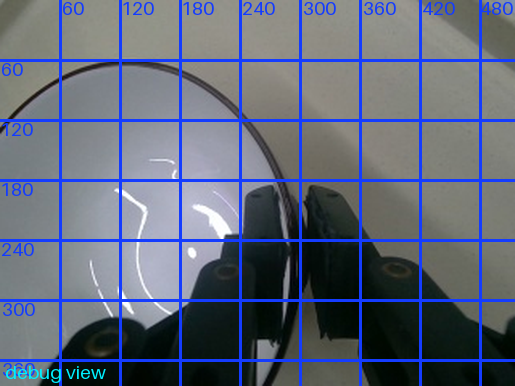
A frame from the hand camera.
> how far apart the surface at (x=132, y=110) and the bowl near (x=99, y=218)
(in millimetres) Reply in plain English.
I'd say 53 millimetres.
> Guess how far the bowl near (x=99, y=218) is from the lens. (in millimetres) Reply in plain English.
I'd estimate 132 millimetres.
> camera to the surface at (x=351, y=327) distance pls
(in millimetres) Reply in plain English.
Its depth is about 76 millimetres.
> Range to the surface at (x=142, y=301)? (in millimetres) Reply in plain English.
Its depth is about 145 millimetres.
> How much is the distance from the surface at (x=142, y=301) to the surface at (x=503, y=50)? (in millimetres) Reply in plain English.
Around 167 millimetres, point to point.
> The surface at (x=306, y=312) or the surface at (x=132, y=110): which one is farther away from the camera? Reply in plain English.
The surface at (x=306, y=312).
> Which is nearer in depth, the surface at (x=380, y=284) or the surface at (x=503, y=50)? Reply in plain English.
The surface at (x=380, y=284), it seems.
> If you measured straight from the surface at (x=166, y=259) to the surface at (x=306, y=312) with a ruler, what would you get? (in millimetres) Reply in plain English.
They're about 58 millimetres apart.
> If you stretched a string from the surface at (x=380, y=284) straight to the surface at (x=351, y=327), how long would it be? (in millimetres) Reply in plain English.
Approximately 17 millimetres.
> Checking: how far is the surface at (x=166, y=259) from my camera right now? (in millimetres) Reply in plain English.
137 millimetres from the camera.
